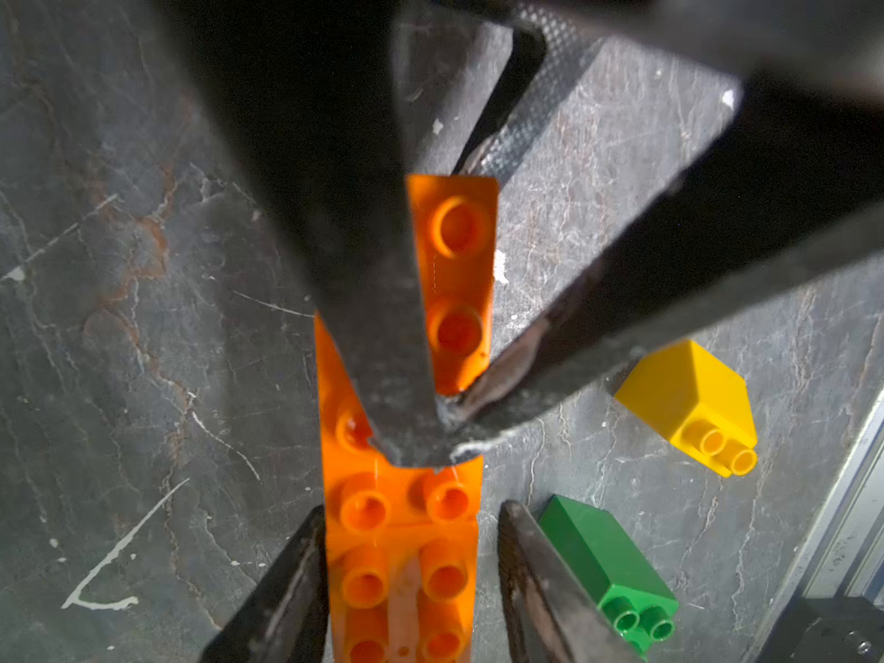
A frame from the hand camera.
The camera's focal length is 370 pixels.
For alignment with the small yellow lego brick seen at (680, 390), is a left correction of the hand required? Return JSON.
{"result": false}
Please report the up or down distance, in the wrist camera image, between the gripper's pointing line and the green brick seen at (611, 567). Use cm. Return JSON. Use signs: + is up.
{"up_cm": -4.4}
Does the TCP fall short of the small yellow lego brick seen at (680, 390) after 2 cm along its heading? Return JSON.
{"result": true}
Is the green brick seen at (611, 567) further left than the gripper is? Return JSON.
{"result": false}
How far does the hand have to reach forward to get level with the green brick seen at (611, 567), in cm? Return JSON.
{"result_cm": 1.7}
